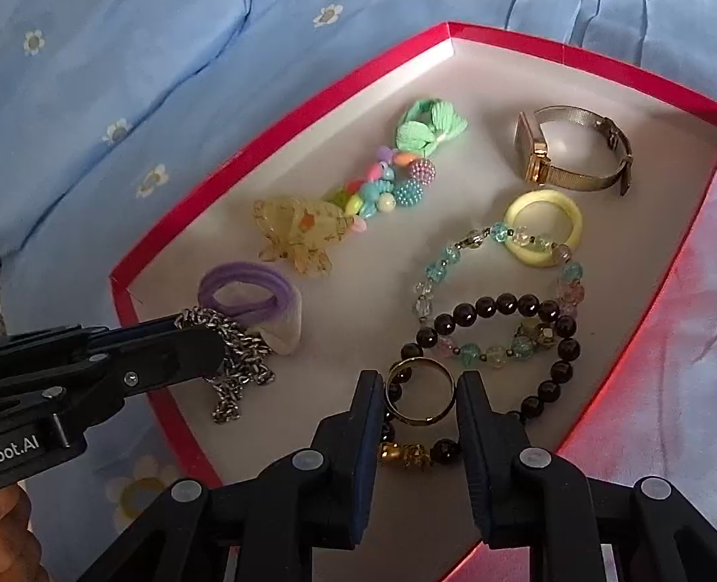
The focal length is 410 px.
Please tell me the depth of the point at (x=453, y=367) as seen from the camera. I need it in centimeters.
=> Around 13.6 centimeters.
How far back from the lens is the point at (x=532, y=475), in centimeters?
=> Around 6.9 centimeters.
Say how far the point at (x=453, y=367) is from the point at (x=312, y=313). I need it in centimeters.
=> Around 6.6 centimeters.
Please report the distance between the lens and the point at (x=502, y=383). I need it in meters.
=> Around 0.128 meters.
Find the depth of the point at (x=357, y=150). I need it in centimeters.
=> Around 22.6 centimeters.
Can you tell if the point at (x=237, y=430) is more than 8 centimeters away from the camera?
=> Yes.
